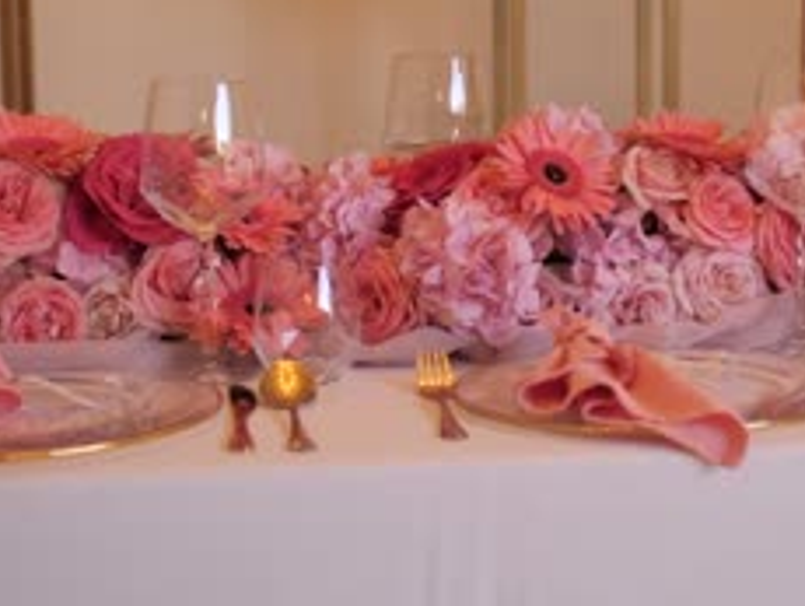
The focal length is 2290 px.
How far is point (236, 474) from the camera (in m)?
1.50
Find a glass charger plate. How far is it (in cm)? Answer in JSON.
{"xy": [19, 432], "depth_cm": 154.3}
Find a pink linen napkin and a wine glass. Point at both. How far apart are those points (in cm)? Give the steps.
Pink linen napkin: at (628, 394), depth ≈ 155.9 cm
Wine glass: at (201, 176), depth ≈ 168.2 cm
Gap in the image plane ≈ 34.1 cm
Depth gap = 168.2 − 155.9 = 12.3 cm
Distance = √(gap in the image plane² + depth gap²) = √(34.1² + 12.3²) = 36.3 cm
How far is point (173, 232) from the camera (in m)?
1.75
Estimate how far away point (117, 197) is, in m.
1.74
